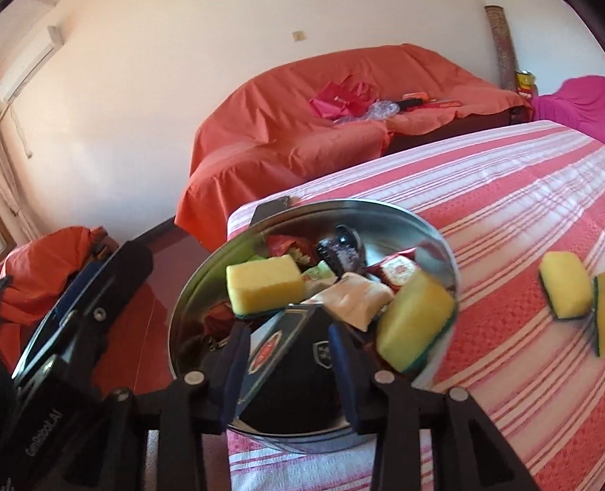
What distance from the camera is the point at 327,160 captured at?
0.981 metres

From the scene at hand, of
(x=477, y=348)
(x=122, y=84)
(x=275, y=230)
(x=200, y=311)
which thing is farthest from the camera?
(x=122, y=84)

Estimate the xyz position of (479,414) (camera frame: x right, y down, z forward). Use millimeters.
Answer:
(55, 49, 50)

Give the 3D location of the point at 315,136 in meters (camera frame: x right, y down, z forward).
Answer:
(0.068, -0.542, 1.182)

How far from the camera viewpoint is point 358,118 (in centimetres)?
120.0

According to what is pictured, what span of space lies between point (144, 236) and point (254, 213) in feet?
6.387

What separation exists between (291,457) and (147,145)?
2098 mm

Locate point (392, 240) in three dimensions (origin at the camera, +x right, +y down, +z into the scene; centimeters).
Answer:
(10.2, -0.6, 27.6)

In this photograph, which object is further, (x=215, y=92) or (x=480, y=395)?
(x=215, y=92)

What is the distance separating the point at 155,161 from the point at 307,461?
209.2 centimetres

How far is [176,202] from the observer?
6.213ft

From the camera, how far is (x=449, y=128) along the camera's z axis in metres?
1.008

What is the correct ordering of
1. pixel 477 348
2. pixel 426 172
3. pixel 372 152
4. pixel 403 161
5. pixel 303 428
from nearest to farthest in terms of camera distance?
pixel 303 428 < pixel 477 348 < pixel 426 172 < pixel 403 161 < pixel 372 152

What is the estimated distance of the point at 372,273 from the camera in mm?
244

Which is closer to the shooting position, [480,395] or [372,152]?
[480,395]

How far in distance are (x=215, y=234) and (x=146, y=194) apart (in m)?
1.244

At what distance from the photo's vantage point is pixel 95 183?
5.205 feet

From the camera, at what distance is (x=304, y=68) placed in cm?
136.6

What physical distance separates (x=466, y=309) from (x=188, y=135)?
6.508 ft

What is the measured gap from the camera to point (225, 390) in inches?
2.80

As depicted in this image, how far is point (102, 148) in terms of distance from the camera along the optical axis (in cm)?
147.4

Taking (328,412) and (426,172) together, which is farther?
(426,172)

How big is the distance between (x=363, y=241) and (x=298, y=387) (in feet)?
0.664
